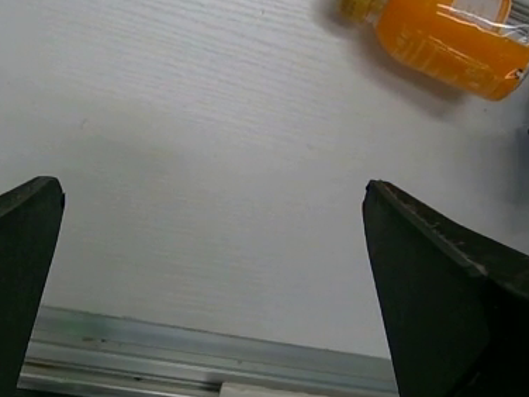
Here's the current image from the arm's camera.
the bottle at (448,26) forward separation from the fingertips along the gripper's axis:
0.170 m
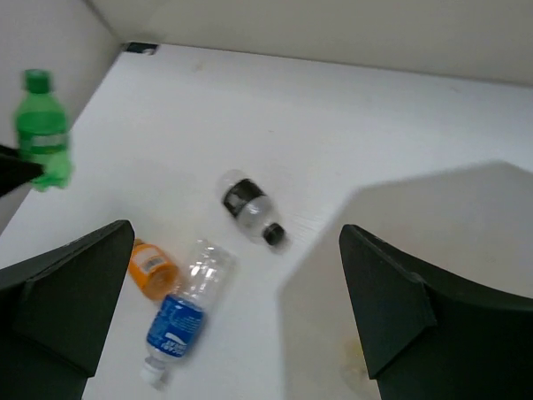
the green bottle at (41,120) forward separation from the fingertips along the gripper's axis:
0.256 m
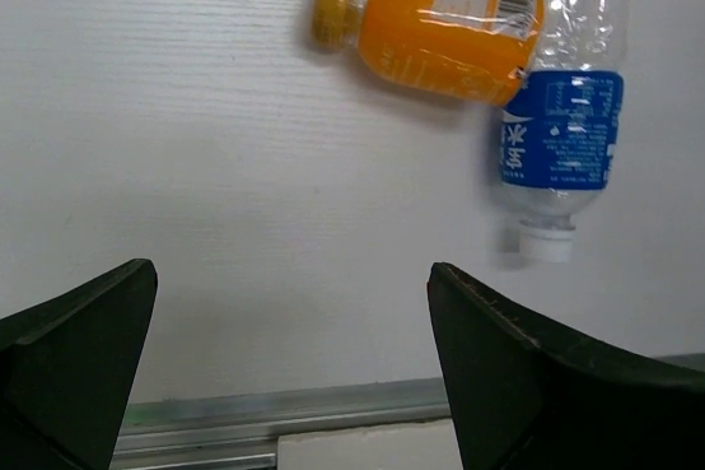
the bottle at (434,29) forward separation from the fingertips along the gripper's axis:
0.153 m
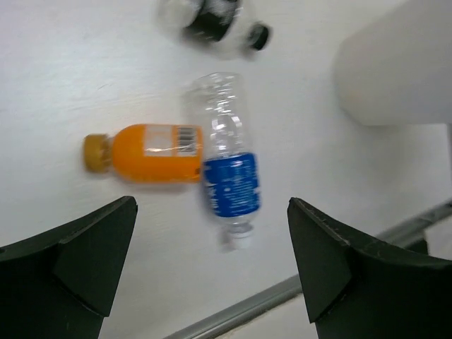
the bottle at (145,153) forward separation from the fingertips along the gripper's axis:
0.103 m
